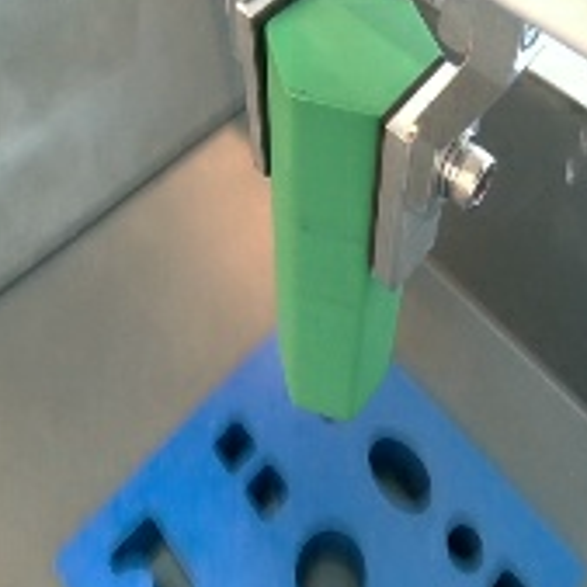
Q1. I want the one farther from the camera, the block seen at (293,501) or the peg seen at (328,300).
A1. the block

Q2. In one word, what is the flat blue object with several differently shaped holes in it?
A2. Board

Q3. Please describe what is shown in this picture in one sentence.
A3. A metal gripper holds a long green prism-shaped peg above a blue board with holes of various shapes, which rests on a plain, dull surface.

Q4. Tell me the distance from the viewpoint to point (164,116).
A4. about 52.2 cm

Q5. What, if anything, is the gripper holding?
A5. A long green prism-shaped peg

